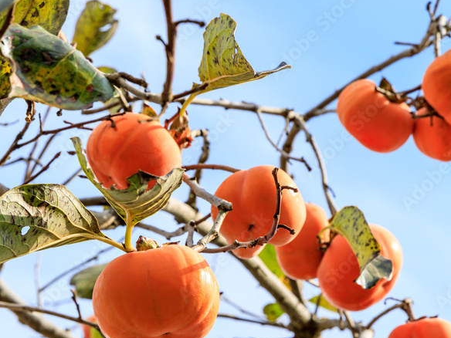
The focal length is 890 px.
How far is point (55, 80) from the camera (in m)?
0.502
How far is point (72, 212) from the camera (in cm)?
53.8
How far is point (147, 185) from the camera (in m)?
0.531
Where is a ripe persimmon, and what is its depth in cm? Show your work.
Position in the image: (157, 299)
Edges: (95, 313), (217, 285)
Size in pixels = √((217 - 95)² + (313 - 285)²) = 125 px
True size ≈ 7.3 cm
Distance = focal length · true size / size in pixels = 890 · 7.3 / 125 = 52.0 cm
